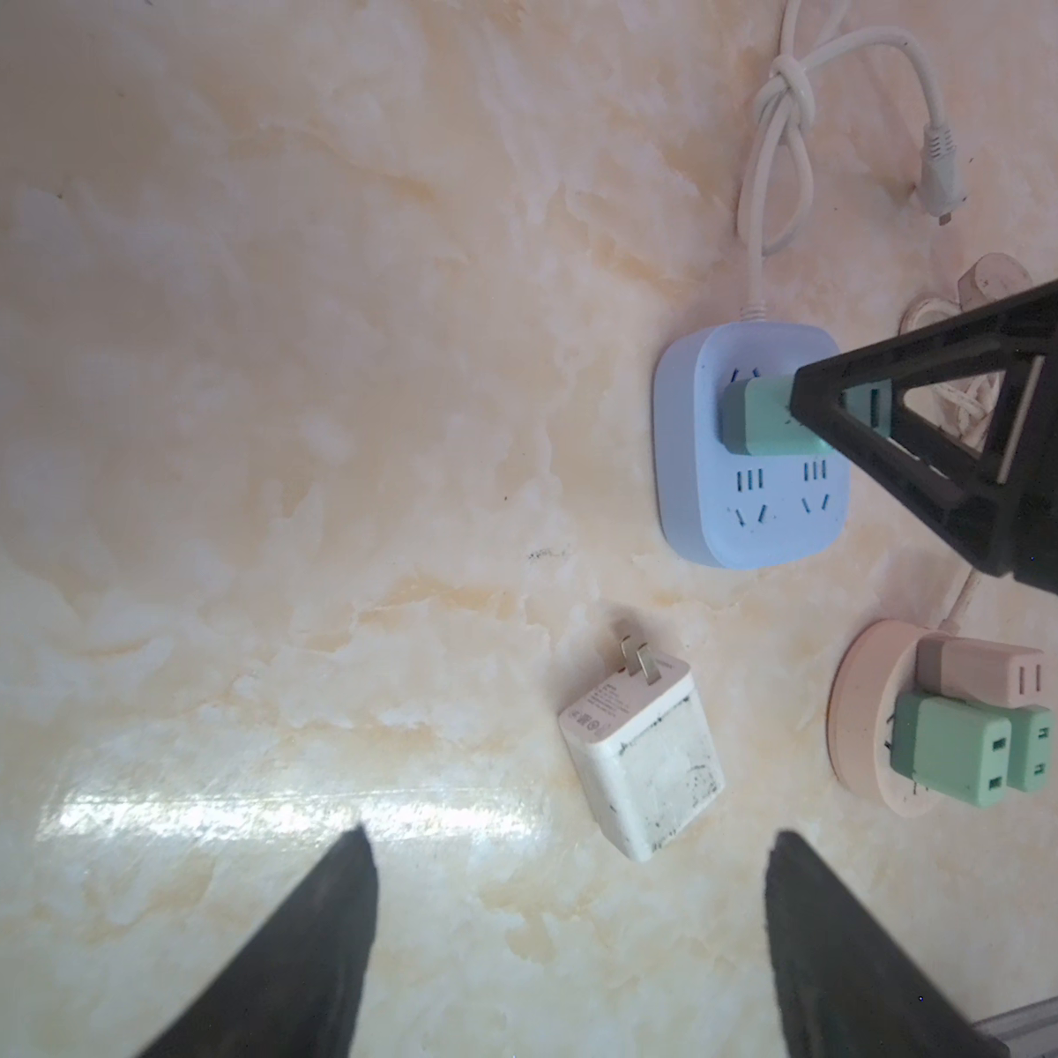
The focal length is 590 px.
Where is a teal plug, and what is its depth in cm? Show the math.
Position in the image: (949, 751)
Endpoints: (937, 789), (964, 703)
Size in the image = √((964 − 937)² + (789 − 703)²) = 90 px
Actual size ≈ 4.3 cm
Distance from the camera = focal length × actual size / size in the image = 590 × 4.3 / 90 = 28.2 cm
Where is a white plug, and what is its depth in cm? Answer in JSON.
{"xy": [637, 736], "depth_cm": 22.6}
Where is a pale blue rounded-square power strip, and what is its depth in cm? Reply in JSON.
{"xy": [749, 512], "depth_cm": 24.8}
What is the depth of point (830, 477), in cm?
27.3
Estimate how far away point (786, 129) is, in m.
0.288
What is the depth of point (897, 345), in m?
0.174
